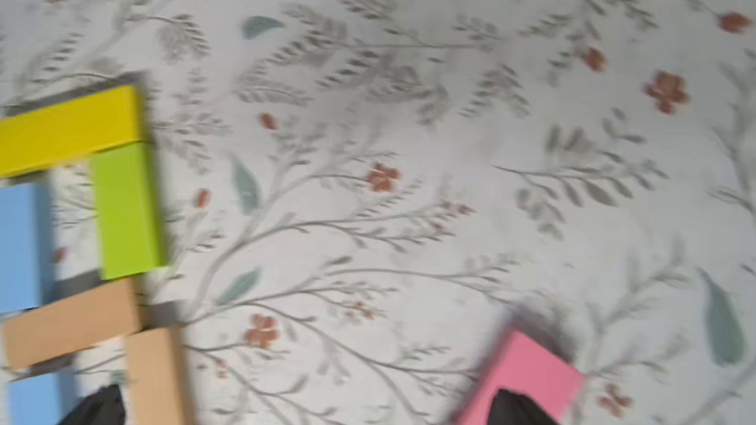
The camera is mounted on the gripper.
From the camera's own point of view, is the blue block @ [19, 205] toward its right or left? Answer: Left
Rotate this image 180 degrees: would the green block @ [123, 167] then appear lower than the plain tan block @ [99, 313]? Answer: Yes
